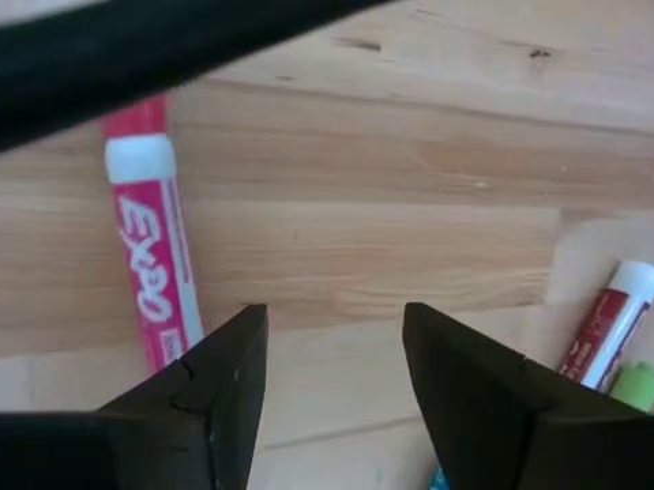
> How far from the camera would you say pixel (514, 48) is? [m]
0.168
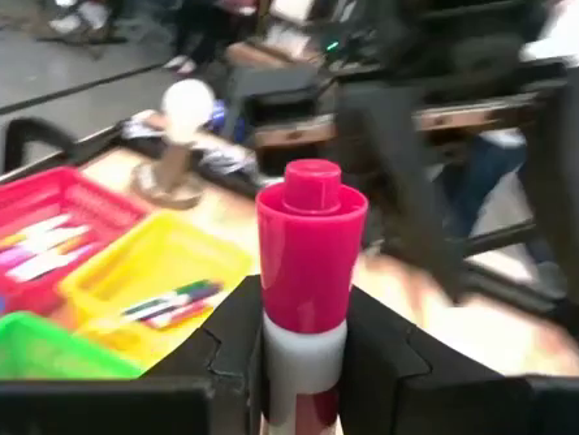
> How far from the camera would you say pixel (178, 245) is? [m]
0.430
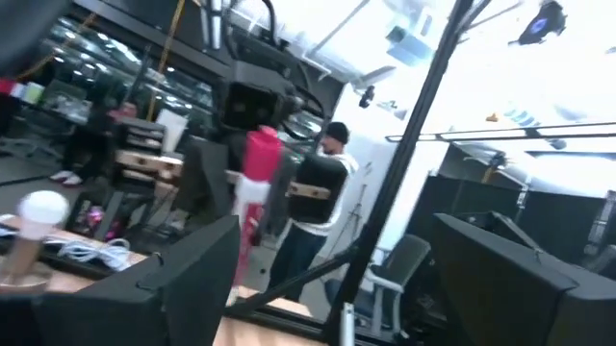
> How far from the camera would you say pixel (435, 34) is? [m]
2.939
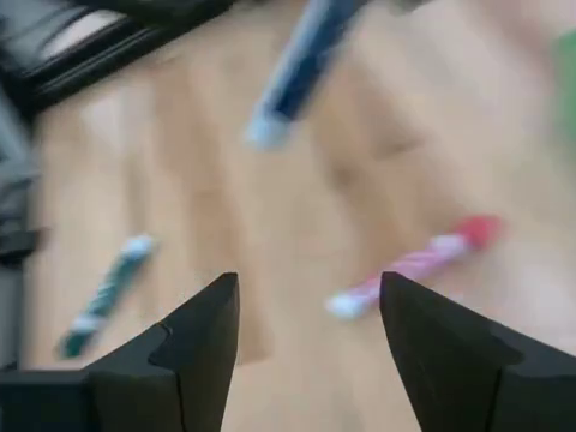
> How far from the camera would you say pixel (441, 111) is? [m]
0.320
